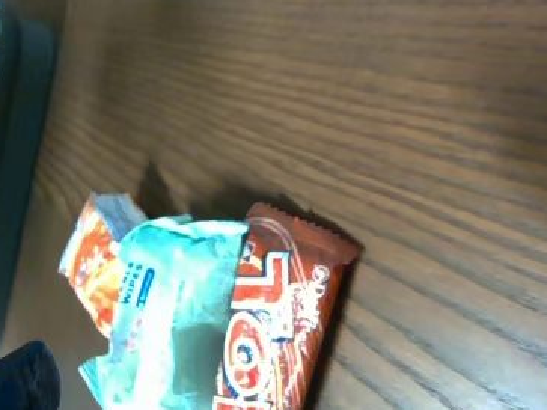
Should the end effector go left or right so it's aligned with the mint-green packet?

Left

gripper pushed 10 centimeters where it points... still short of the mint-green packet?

No

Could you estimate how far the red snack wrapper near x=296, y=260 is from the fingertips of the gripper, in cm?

9.0 centimeters

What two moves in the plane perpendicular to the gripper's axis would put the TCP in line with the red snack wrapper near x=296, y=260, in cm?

0.2 centimeters right and 2.8 centimeters down

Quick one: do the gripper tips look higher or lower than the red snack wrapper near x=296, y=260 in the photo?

Lower

